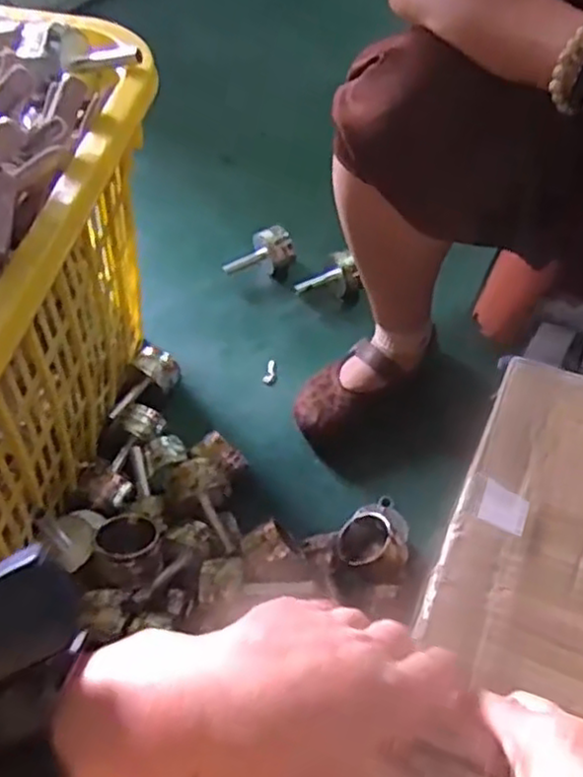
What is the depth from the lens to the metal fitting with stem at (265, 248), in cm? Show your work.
Opposite edges: (222, 266), (289, 266)
Actual size parallel to the image plane ≈ 10.3 cm
Apparent size = 289 − 222 = 67 px
Focal length ≈ 710 px
Distance = focal length × actual size ÷ apparent size = 710 × 10.3 ÷ 67 = 109.1 cm
